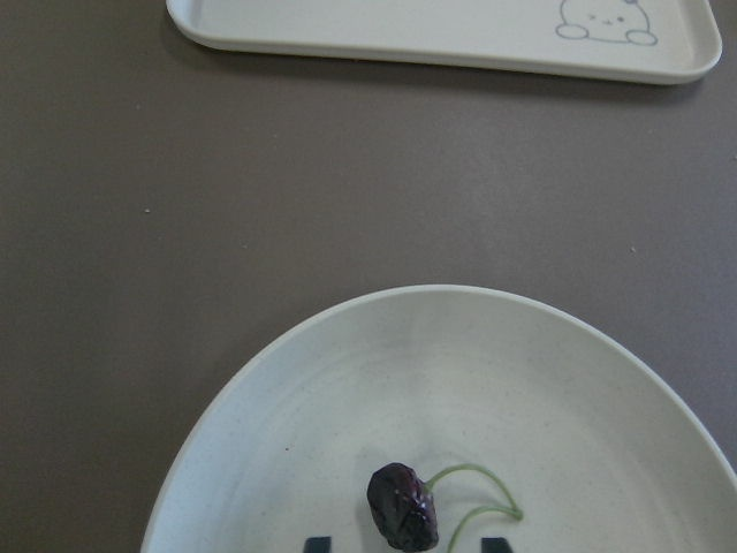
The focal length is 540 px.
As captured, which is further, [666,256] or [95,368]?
[666,256]

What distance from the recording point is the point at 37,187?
9.71 inches

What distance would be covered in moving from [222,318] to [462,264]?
0.107m

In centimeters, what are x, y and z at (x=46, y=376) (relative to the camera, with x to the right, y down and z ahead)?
(-12.6, 3.8, 21.0)

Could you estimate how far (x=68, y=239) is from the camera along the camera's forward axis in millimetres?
236

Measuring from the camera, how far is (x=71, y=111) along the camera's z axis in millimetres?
267

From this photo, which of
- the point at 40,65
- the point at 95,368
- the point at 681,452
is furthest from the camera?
the point at 40,65

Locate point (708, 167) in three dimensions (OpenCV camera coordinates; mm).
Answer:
(175, -58, 276)

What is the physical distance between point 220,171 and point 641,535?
23.1cm

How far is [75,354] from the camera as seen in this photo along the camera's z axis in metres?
0.214

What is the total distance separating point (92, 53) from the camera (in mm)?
284

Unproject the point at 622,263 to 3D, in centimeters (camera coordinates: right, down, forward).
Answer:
(11.7, -0.8, 24.8)

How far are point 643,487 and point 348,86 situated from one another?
0.228m

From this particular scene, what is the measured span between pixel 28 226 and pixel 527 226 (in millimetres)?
227

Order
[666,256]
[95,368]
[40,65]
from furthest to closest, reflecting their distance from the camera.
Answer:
[40,65] > [666,256] > [95,368]

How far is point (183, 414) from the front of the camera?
0.677 feet

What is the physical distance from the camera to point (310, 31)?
297 mm

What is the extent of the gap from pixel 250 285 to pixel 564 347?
131 mm

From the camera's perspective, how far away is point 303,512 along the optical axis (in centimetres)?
19.0

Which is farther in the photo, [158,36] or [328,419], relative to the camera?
[158,36]

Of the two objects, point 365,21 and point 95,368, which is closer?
point 95,368

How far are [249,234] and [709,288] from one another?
212 mm

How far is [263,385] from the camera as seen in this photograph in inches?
7.46
